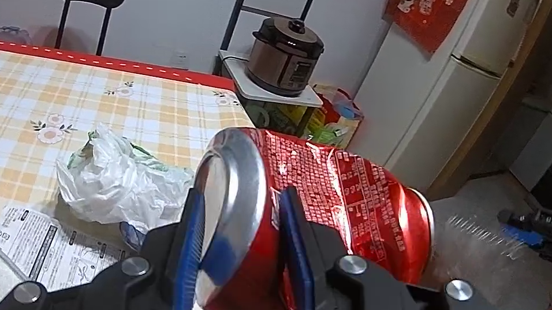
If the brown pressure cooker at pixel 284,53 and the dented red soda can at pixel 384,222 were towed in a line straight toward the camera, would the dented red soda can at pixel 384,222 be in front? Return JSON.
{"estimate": "yes"}
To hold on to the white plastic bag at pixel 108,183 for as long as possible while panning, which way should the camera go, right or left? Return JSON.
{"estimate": "left"}
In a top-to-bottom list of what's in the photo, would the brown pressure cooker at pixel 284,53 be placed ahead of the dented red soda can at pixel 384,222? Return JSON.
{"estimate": "yes"}
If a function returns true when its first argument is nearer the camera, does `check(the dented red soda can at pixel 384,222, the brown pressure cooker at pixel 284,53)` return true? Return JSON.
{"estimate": "yes"}
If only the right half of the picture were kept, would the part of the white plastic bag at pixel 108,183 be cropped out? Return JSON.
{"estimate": "yes"}
